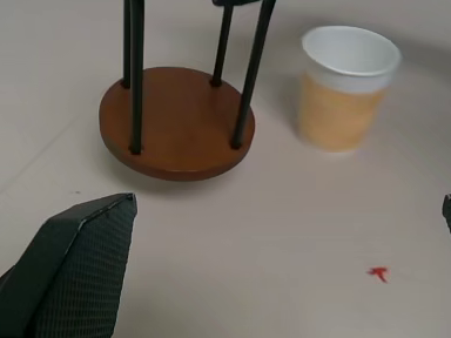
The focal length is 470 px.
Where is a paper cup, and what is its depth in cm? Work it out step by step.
Position in the image: (354, 62)
Opposite edges: (347, 150), (353, 27)
Apparent size = sqrt((353 - 347)^2 + (150 - 27)^2) = 123 px
Physical size ≈ 9.6 cm
Distance = focal length * physical size / apparent size = 470 * 9.6 / 123 = 36.7 cm
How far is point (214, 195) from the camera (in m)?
0.34
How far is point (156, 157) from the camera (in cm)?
29.5
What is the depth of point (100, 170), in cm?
35.2
